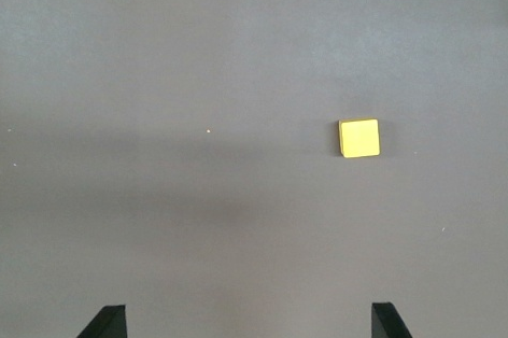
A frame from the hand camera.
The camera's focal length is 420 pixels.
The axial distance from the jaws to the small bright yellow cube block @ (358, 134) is 16 inches.
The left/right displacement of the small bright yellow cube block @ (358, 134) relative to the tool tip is 5 inches right.
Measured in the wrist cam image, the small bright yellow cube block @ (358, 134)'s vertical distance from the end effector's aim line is 2 inches up.
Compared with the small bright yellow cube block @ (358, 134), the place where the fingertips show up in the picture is lower.
